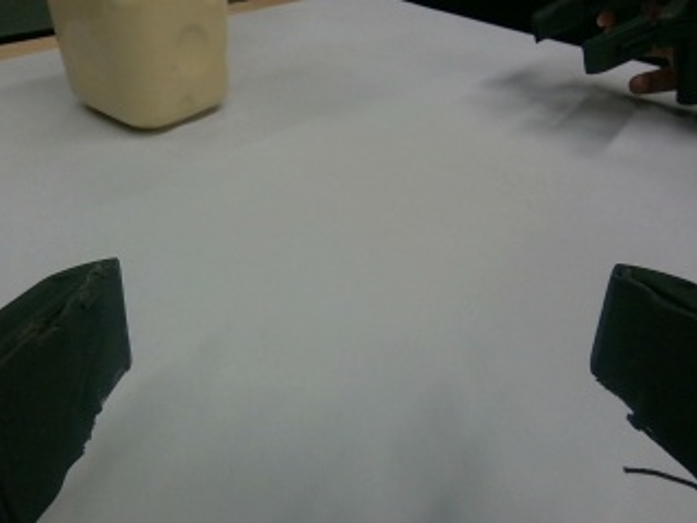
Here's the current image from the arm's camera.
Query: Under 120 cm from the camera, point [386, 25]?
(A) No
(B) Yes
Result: (B)
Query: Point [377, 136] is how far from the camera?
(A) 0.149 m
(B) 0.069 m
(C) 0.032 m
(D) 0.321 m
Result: (D)
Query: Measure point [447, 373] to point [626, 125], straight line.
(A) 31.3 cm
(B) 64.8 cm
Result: (A)
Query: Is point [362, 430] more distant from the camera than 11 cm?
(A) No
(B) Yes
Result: (B)
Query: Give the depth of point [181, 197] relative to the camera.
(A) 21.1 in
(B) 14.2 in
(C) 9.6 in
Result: (C)
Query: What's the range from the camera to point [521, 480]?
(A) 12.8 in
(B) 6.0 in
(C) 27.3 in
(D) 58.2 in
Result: (B)
